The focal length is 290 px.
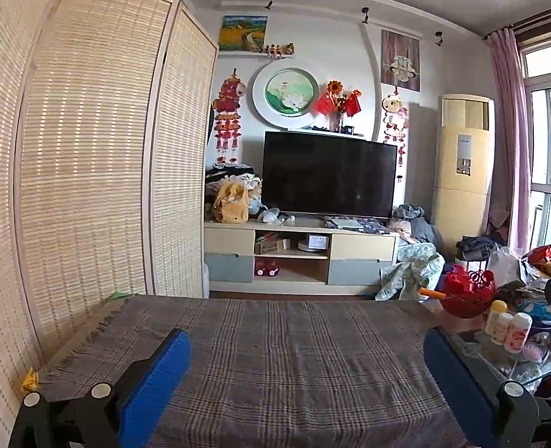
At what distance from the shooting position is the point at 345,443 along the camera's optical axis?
35.4 cm

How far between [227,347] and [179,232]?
27.39 inches

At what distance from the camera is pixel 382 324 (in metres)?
0.717

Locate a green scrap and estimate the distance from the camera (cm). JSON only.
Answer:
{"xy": [119, 294], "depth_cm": 83.9}

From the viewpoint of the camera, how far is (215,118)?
2.253 meters

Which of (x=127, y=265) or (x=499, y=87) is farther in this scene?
(x=499, y=87)

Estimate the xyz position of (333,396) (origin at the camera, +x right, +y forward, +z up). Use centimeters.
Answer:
(9.9, 44.1, -30.9)

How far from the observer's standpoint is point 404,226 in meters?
2.045

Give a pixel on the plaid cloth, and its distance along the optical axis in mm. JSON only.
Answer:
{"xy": [281, 359], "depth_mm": 563}

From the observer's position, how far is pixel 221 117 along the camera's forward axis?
7.390 ft

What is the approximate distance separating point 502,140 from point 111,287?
9.019 ft

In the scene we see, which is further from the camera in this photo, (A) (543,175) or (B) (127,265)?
(A) (543,175)

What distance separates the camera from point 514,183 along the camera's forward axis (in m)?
1.567

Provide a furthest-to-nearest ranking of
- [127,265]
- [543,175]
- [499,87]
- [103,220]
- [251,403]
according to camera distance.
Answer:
[499,87]
[543,175]
[127,265]
[103,220]
[251,403]

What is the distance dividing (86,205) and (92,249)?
0.457ft

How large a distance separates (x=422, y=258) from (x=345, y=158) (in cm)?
97.4

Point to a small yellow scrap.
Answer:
(30, 381)

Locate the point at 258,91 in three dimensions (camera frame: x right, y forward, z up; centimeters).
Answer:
(-16.8, 221.7, 110.5)

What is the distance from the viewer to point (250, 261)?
188.4 centimetres

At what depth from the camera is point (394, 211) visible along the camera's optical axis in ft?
7.284
